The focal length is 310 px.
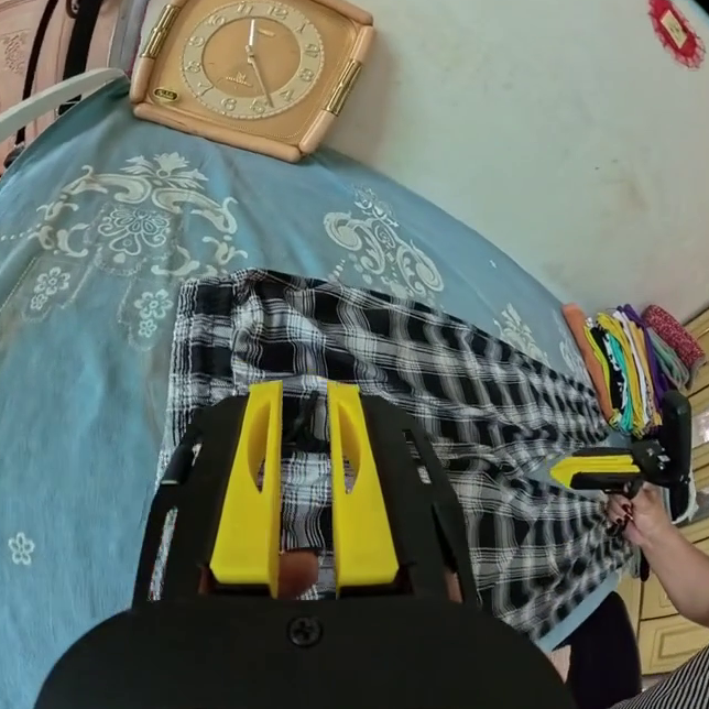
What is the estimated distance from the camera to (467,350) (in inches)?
21.88

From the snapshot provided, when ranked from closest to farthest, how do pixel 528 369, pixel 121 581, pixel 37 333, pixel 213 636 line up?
pixel 213 636 < pixel 121 581 < pixel 37 333 < pixel 528 369

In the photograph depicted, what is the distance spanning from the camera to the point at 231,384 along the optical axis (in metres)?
0.26

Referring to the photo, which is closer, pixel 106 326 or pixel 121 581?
pixel 121 581

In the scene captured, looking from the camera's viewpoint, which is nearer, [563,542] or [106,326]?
[106,326]

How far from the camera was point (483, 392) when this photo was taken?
51.9 cm

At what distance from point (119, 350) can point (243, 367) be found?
124 millimetres

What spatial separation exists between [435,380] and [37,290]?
523 millimetres

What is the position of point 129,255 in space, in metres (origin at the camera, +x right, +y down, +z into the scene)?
(-0.254, -0.125, 0.291)

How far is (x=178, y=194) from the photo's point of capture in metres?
0.38

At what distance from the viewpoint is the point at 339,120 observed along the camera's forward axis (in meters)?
0.67

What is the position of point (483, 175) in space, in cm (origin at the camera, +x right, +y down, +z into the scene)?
(39.6, -53.3, 81.7)

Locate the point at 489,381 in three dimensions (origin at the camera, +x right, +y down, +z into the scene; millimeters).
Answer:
(250, 44, 548)

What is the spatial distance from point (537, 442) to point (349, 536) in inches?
24.50

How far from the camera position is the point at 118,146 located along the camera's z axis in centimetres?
36.7

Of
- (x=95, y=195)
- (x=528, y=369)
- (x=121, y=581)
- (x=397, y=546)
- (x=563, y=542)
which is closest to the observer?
(x=397, y=546)

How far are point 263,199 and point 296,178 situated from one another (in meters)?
0.13

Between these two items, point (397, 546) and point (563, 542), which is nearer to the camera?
point (397, 546)

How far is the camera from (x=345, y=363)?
35.4cm

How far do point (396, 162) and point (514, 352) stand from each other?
57.9 cm

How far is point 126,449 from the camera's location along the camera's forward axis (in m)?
0.20

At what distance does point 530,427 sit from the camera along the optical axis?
0.56 m

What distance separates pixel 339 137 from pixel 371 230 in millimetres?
351
